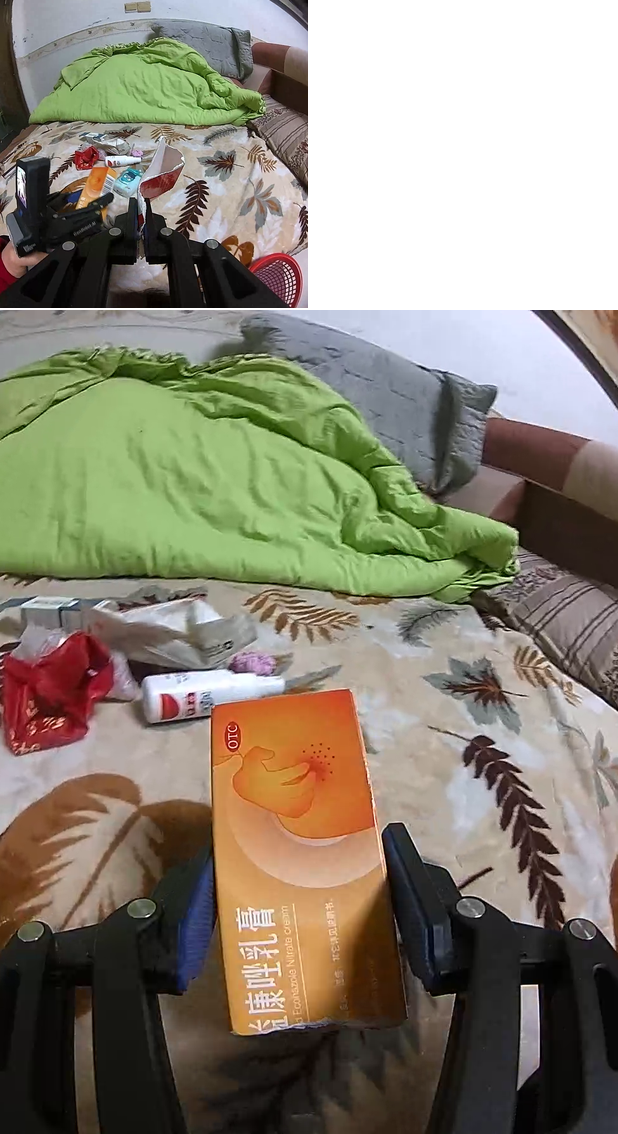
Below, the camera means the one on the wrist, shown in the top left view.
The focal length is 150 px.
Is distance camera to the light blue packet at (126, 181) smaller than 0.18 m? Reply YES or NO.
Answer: NO
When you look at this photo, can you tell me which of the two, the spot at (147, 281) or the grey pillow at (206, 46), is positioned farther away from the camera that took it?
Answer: In this photo, of the spot at (147, 281) and the grey pillow at (206, 46), the more distant one is the grey pillow at (206, 46).
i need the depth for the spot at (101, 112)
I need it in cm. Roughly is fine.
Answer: Along the camera's viewing axis, the spot at (101, 112) is 63 cm out.
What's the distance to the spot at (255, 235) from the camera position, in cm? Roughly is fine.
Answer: From where the picture was taken, the spot at (255, 235) is about 23 cm away.
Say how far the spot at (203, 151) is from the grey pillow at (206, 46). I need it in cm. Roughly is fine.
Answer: A straight line from the spot at (203, 151) to the grey pillow at (206, 46) would be 70 cm long.
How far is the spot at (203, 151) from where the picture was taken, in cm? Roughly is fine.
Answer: Looking through the camera, the spot at (203, 151) is about 47 cm away.
